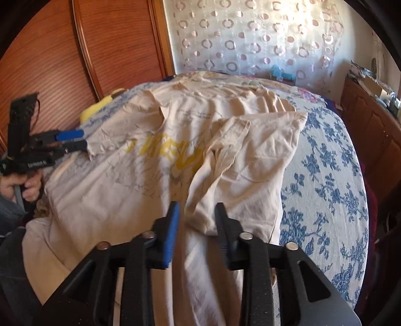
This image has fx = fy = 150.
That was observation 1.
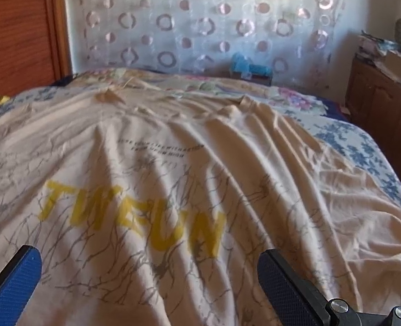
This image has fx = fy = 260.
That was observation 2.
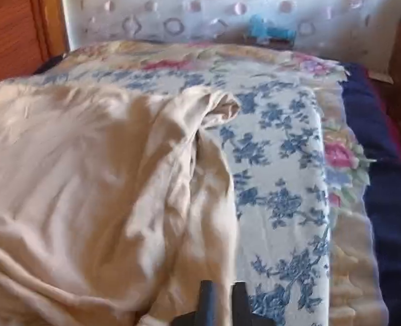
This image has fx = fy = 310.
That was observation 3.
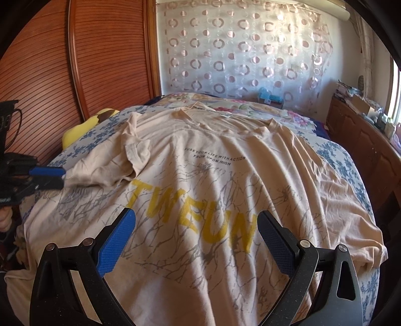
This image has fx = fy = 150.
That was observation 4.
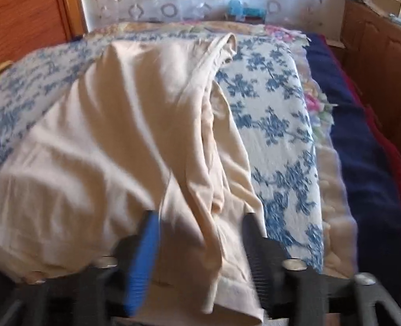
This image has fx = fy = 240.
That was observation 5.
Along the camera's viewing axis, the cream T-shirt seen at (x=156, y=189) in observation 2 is 221 mm out.
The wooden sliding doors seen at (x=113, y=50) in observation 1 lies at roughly 705 mm from the camera.
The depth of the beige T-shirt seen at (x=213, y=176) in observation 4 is 201 mm.
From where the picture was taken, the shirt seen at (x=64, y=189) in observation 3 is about 282 mm away.
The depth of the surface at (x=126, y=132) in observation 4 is 291 mm.
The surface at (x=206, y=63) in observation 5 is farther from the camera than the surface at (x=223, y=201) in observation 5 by 98 mm.
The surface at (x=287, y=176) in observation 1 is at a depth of 168 mm.
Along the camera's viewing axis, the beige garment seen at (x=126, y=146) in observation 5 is 207 mm out.
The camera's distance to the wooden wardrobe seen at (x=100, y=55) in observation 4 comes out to 631 mm.
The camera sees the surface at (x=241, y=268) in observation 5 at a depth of 130 mm.
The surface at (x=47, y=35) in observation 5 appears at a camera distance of 1040 mm.
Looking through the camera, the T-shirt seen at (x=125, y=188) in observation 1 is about 184 mm away.
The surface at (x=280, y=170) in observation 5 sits 203 mm from the camera.
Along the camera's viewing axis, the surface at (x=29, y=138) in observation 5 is 224 mm out.
